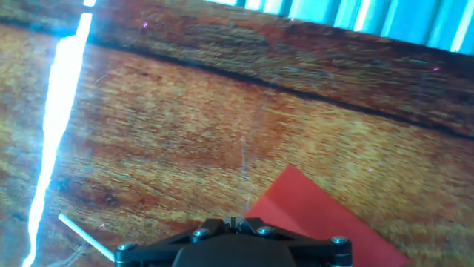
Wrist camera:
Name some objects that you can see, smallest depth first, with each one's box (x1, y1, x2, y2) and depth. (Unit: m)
red paper: [245, 165, 407, 267], 0.321 m
white stick: [59, 214, 115, 263], 0.366 m

